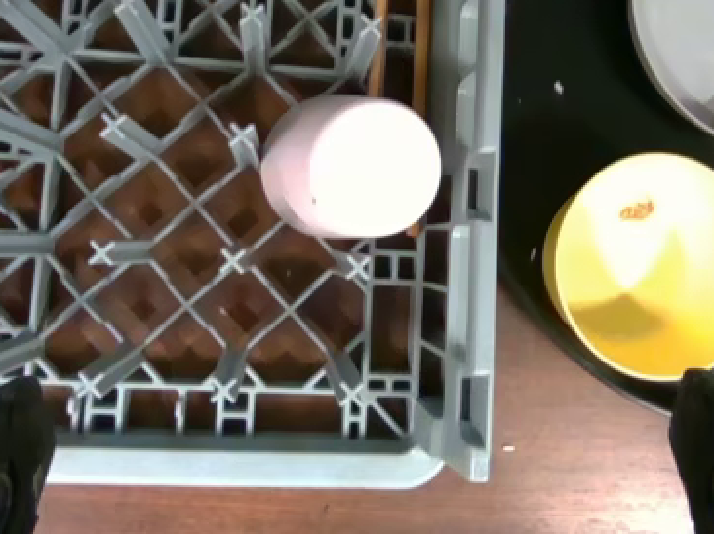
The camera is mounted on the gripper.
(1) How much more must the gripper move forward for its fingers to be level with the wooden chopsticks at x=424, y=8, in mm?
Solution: 295
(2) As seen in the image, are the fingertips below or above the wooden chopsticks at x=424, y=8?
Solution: below
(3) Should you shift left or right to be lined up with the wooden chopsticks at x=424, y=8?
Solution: right
